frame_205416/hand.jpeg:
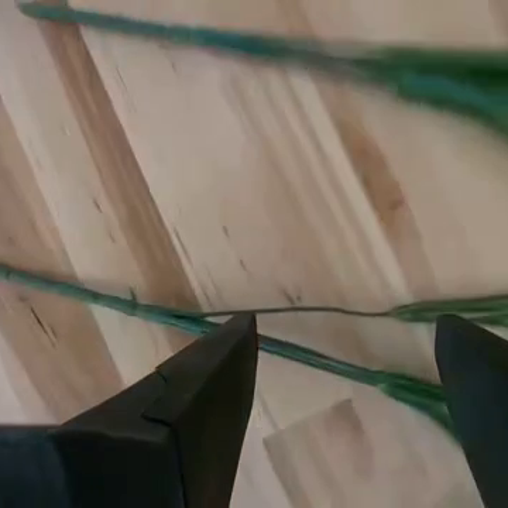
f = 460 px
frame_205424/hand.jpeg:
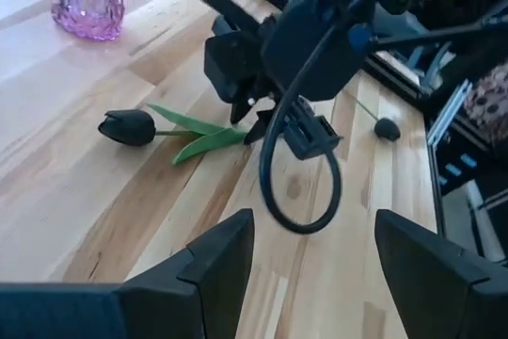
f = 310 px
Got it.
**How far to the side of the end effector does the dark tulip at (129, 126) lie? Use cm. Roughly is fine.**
Around 15 centimeters to the left.

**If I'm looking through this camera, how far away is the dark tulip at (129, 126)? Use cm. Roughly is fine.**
Roughly 27 centimeters from the viewpoint.

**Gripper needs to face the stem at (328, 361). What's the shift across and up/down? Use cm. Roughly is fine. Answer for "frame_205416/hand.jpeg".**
Just 0 centimeters to the left and 5 centimeters down.

